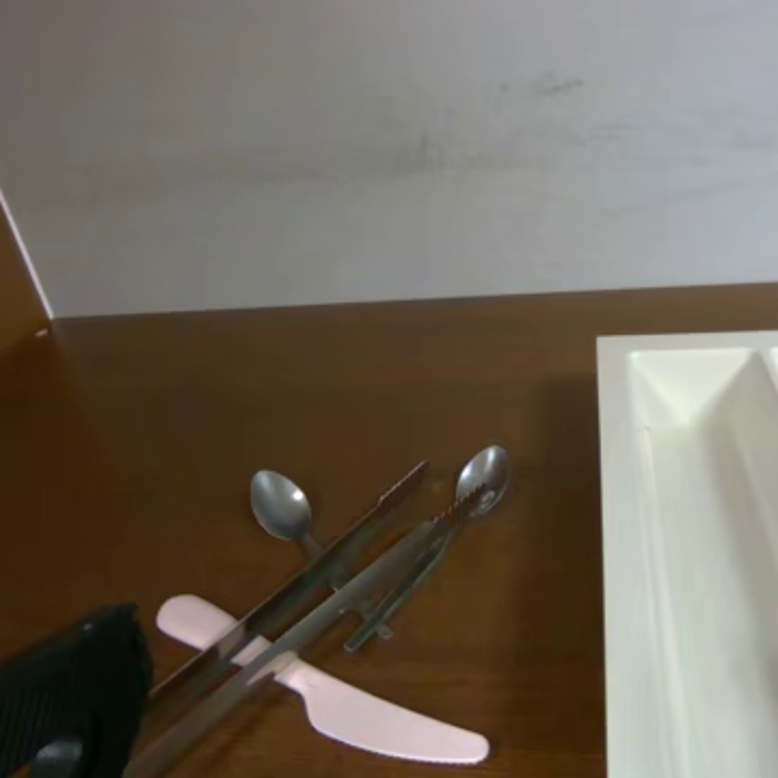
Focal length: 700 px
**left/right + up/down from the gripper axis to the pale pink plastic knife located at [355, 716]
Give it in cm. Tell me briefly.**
Move 5.1 cm left and 16.3 cm down.

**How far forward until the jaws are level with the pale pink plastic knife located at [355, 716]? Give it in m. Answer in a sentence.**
Depth-wise, along the approach, the pale pink plastic knife located at [355, 716] lies in front of the fingers by 0.119 m.

